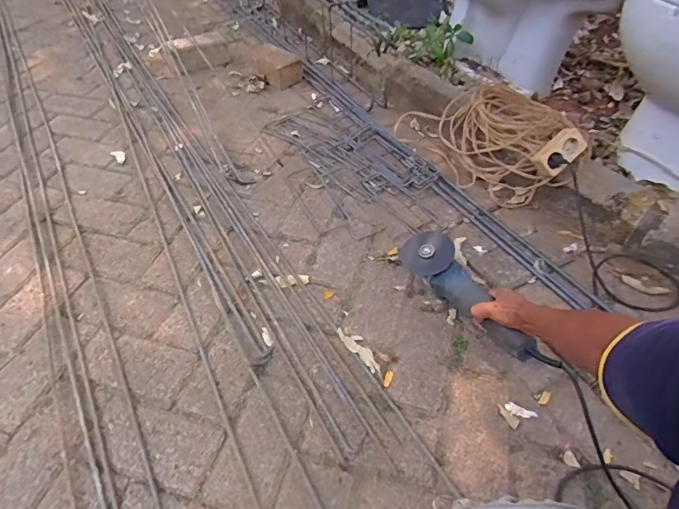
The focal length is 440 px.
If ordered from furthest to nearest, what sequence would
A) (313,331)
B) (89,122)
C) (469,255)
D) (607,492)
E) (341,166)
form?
(89,122) > (341,166) > (469,255) > (313,331) > (607,492)

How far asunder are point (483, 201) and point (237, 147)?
2.175 feet

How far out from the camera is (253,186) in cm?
108.7

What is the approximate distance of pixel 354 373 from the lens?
2.433ft

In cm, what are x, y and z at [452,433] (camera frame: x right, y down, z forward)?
(17.3, 27.5, 66.8)

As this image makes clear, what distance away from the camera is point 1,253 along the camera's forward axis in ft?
3.07

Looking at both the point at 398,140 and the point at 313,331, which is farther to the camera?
the point at 398,140

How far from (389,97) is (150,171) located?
0.70 meters

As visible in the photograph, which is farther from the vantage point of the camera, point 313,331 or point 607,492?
point 313,331

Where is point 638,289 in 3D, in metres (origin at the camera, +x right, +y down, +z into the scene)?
(0.592, 0.069, 0.860)

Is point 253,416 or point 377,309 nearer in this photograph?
point 253,416

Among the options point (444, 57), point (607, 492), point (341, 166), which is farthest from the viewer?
point (444, 57)

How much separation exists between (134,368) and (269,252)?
338 mm

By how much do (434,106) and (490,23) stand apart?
350 mm

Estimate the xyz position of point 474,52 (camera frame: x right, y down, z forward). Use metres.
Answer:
(0.445, -0.664, 1.442)

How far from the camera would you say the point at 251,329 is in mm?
805

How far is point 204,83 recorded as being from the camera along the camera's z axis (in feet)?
4.67

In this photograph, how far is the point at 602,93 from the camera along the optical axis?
1279 millimetres

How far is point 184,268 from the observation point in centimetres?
90.8

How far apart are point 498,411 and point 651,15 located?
748 mm

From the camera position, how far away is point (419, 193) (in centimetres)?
106.9

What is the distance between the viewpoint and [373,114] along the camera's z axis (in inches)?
52.92

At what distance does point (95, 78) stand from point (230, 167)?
2.335 feet
